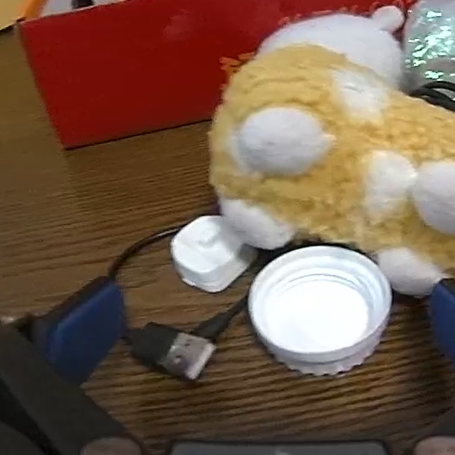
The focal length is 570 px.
> If you cut out the black USB plug and the white bottle cap located at x=318, y=319 and pasted them in a row keeping their left-to-right order, which would be leftmost, the white bottle cap located at x=318, y=319 or the black USB plug?
The black USB plug
> To slide the white bottle cap located at x=318, y=319 toward the black USB plug, which way should I push it, left or right, from the camera's view?
Left
> Which way should the red cardboard box located at x=157, y=60 be pushed to move it toward the middle of the photo, left or right?
Right
> With pixel columns counted from the left edge, is the red cardboard box located at x=157, y=60's column minus the centre column negative or positive?
Negative
